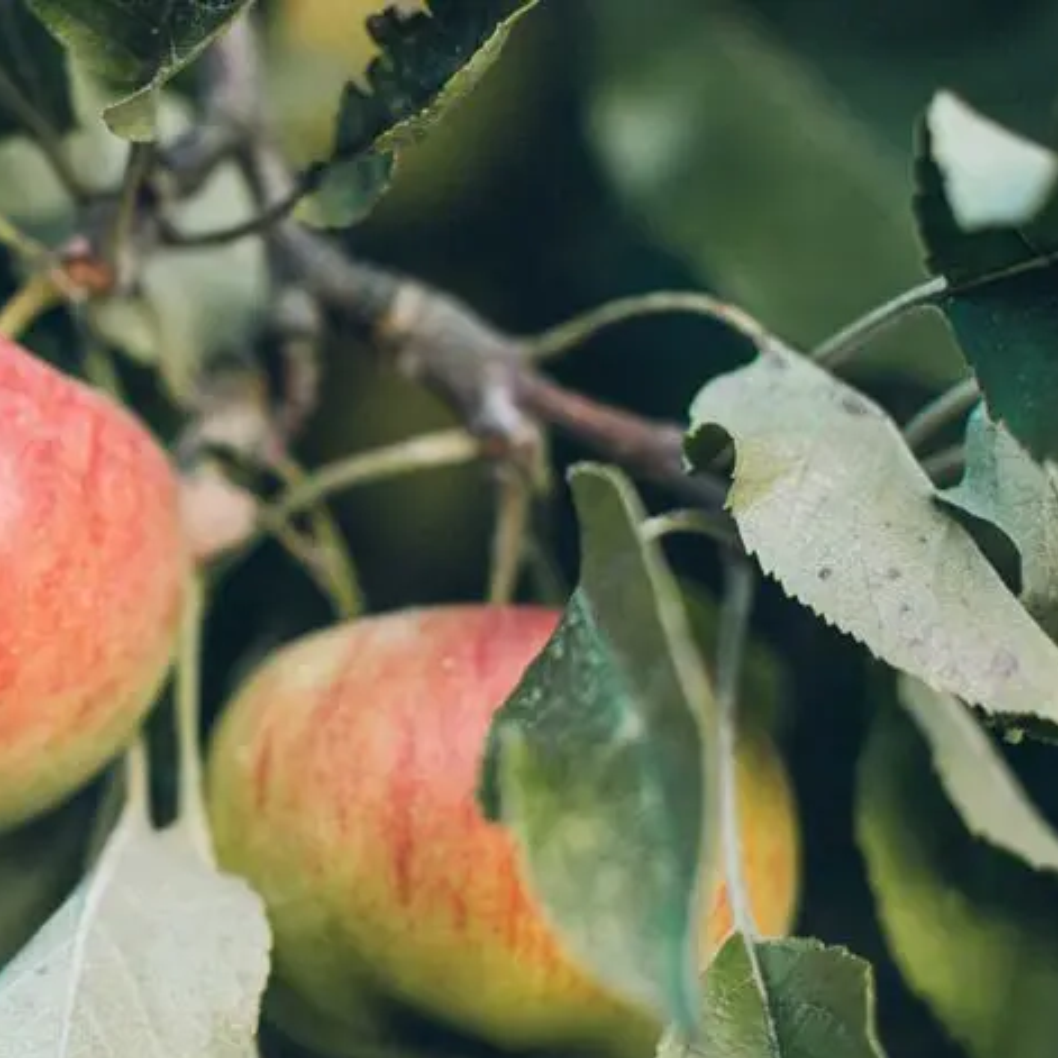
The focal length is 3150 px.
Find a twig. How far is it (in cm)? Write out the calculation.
Position in the image: (636, 311)
Endpoints: (520, 342), (746, 311)
Apparent size = sqrt((746 - 520)^2 + (342 - 311)^2) = 228 px
Actual size ≈ 2.6 cm
Depth = focal length * actual size / apparent size = 3150 * 2.6 / 228 = 35.9 cm
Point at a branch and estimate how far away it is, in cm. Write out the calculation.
Position in the image: (409, 302)
Endpoints: (198, 122), (719, 499)
Apparent size = sqrt((719 - 198)^2 + (499 - 122)^2) = 643 px
Actual size ≈ 7.4 cm
Depth = focal length * actual size / apparent size = 3150 * 7.4 / 643 = 36.3 cm
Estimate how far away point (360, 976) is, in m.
0.340
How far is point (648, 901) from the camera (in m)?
0.267
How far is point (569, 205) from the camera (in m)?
0.460
